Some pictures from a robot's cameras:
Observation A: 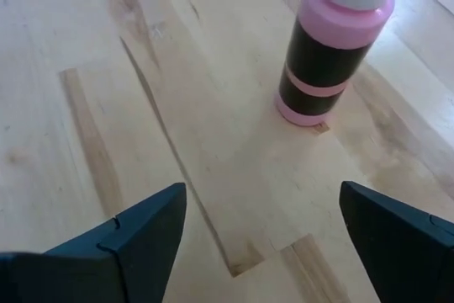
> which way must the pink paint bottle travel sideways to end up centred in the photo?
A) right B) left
B
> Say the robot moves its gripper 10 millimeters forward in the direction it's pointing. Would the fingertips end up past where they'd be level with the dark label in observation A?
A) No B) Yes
A
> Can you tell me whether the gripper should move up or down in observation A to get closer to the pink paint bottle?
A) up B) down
A
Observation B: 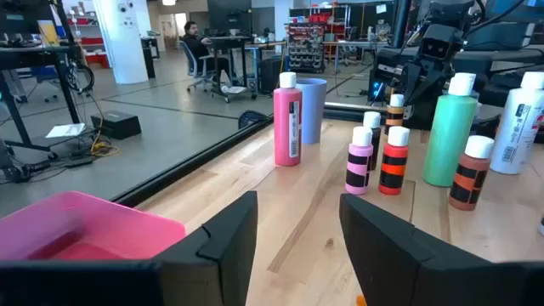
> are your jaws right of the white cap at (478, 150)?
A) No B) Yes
A
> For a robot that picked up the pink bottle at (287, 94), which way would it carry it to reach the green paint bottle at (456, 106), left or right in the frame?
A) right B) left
A
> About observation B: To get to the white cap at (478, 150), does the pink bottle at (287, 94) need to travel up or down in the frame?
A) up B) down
B
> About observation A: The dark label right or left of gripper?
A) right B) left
A
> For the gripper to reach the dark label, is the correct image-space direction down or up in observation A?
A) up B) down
A
